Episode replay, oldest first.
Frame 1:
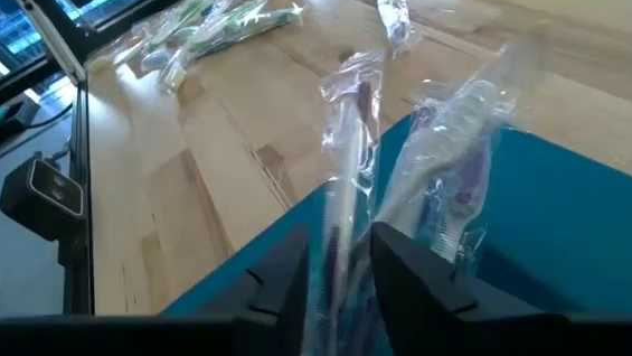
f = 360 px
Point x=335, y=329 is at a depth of 4.0 inches.
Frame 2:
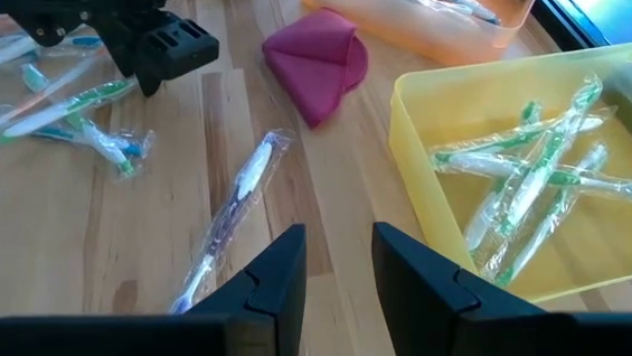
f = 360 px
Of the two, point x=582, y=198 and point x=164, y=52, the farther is point x=582, y=198.
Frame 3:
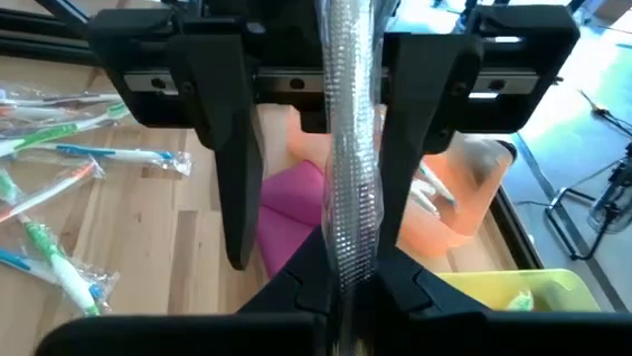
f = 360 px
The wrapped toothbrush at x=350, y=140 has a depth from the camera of 3.2 inches.
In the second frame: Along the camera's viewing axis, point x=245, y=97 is 14.1 inches out.
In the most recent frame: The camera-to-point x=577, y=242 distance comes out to 68.3 inches.
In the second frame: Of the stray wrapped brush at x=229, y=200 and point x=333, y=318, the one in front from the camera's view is point x=333, y=318.
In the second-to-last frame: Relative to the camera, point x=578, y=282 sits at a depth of 10.9 inches.
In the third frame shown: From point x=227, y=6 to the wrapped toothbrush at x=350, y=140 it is 3.8 inches.
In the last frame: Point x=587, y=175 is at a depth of 82.8 inches.
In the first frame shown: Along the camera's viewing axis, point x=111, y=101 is 16.7 inches out.
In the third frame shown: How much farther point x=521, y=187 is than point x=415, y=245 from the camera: 58.2 inches.
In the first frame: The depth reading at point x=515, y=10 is 10.8 inches.
